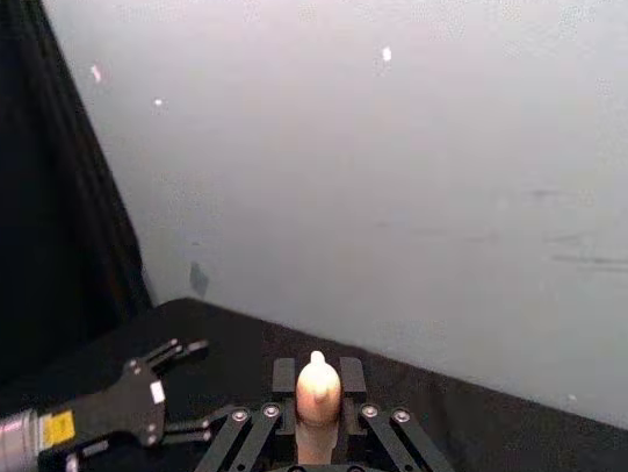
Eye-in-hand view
How far does the camera sit from pixel [560, 19]? No need to be exact. Use a full sentence.
The distance between the lens and pixel [560, 19] is 338 mm.
Give me the depth of pixel [440, 437]. No need to be exact. Use a full sentence.
Measured from the camera, pixel [440, 437] is 444 mm away.
Tell me the distance from the camera to pixel [599, 8]. No need to be exact. Use a full sentence.
Measured from the camera, pixel [599, 8] is 322 mm away.
I wonder if pixel [134, 86] is further away from the camera than pixel [389, 19].
Yes
which of pixel [366, 200] and pixel [533, 204] does the camera see from farther away
Use a full sentence.
Between pixel [366, 200] and pixel [533, 204], the greater distance from the camera belongs to pixel [366, 200].
